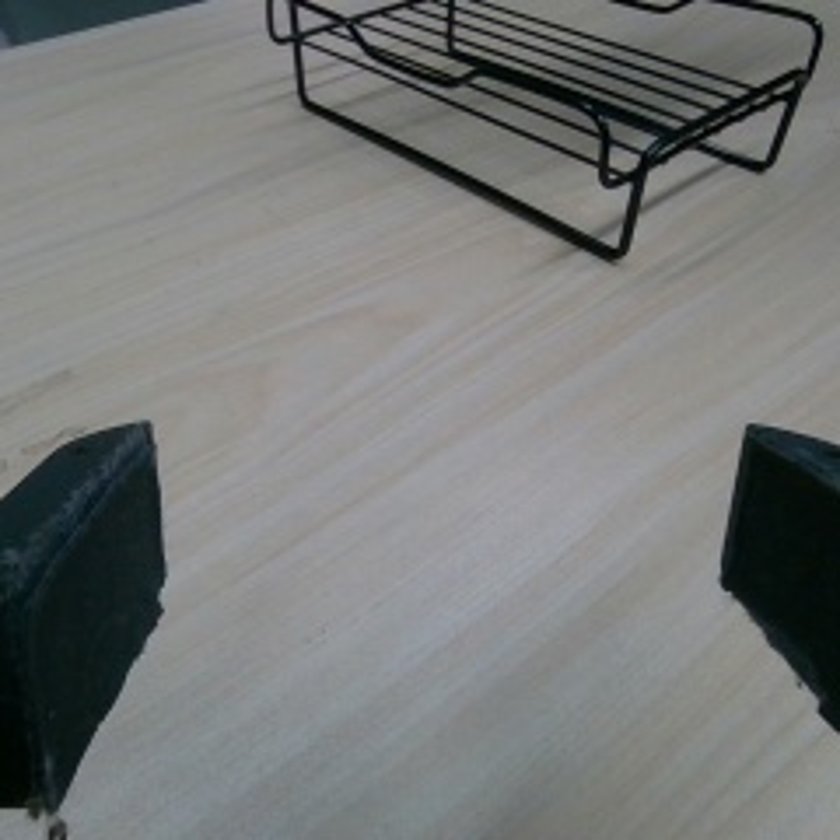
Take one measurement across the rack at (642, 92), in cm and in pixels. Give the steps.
True size ≈ 21.0 cm
Edges: (344, 129), (785, 129)
Apparent size = 785 − 344 = 441 px
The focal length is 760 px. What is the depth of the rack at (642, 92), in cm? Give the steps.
Depth = focal length × true size / apparent size = 760 × 21.0 / 441 = 36.2 cm
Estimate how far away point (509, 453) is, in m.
0.22
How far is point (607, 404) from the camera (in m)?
0.23
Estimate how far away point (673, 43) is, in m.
0.44
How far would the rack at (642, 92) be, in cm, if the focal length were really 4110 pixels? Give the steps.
Depth = focal length × true size / apparent size = 4110 × 21.0 / 441 = 195.7 cm
